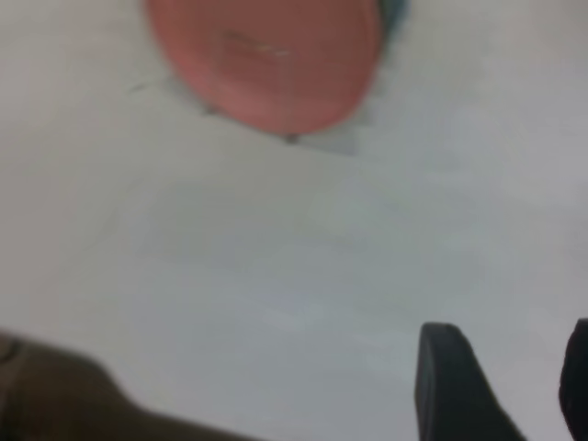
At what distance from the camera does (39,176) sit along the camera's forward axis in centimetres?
48.3

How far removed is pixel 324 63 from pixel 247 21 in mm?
74

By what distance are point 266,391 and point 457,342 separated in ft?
1.020

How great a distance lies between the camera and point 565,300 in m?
0.454

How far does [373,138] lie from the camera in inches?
20.55

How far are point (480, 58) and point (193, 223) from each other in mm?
341

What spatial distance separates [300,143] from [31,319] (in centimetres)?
26.7

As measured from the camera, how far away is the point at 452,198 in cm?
49.4

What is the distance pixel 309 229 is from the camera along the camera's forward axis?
47.2cm

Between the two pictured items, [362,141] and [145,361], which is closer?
[145,361]

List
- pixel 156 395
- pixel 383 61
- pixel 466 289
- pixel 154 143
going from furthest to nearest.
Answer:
pixel 383 61 > pixel 154 143 > pixel 466 289 > pixel 156 395

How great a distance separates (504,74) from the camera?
1.862 ft

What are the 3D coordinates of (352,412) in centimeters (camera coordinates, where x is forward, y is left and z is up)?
(40.2, -4.5, -13.5)

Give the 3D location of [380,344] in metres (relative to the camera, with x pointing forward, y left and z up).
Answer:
(0.428, -0.070, -0.092)

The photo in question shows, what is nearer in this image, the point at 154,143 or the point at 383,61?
the point at 154,143

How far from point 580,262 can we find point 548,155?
108mm

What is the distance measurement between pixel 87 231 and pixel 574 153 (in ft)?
1.447

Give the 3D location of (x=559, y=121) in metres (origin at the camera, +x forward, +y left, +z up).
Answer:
(0.542, -0.259, 0.100)

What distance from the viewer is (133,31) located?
0.570 meters

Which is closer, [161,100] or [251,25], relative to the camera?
[251,25]

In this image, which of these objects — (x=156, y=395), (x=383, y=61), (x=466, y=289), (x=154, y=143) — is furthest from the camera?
(x=383, y=61)

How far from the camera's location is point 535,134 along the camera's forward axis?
1.750ft

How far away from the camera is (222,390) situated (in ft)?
1.330
